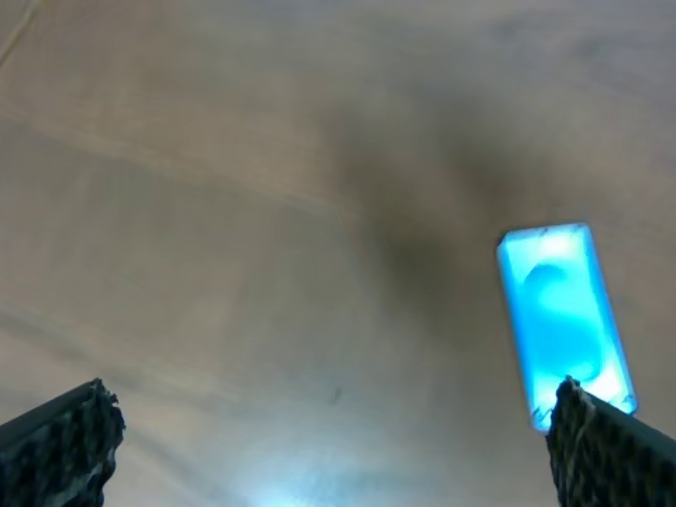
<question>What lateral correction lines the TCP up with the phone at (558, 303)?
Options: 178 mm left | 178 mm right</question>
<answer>178 mm right</answer>
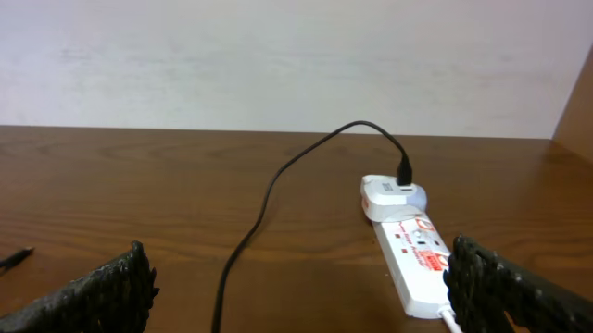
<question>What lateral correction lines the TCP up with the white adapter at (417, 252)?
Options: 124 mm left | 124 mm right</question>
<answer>124 mm right</answer>
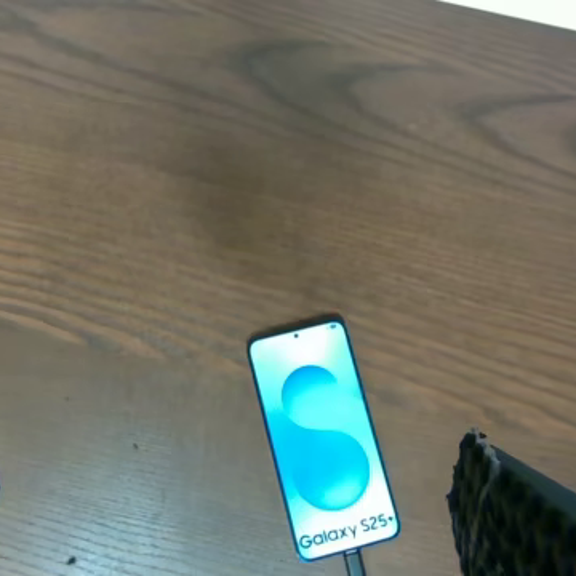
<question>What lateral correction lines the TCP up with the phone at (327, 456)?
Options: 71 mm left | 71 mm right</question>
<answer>71 mm right</answer>
